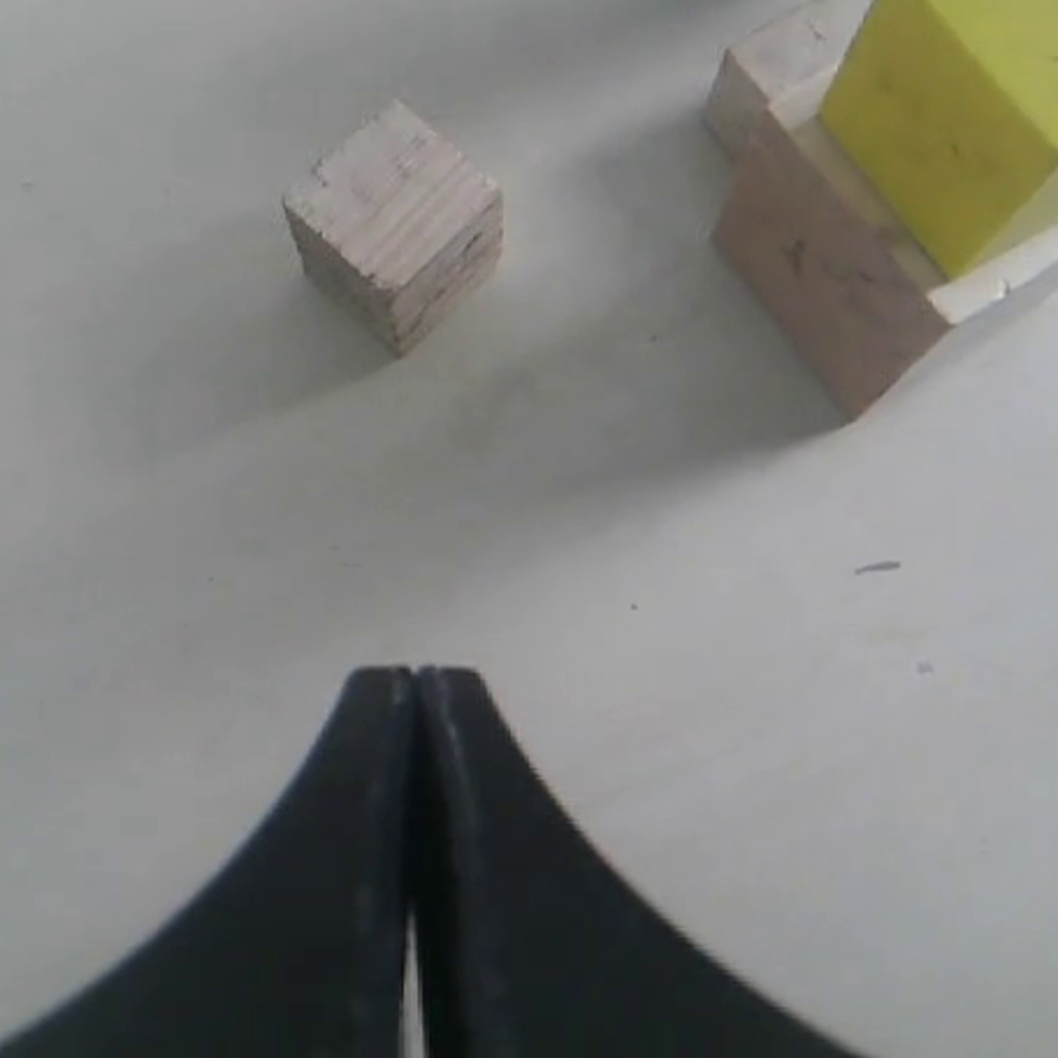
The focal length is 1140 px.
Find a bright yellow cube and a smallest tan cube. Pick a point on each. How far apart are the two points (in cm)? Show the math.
Bright yellow cube: pixel (991, 100), depth: about 25.6 cm
Smallest tan cube: pixel (395, 216), depth: about 35.0 cm
Difference across the image: about 13.4 cm
Depth difference = 35.0 - 25.6 = 9.4 cm
Distance = sqrt(difference across the image^2 + depth difference^2) = sqrt(13.4^2 + 9.4^2) = 16.4 cm
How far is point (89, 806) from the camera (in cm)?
35.2
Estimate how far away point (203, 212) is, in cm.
41.0
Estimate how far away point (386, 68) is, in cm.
42.3
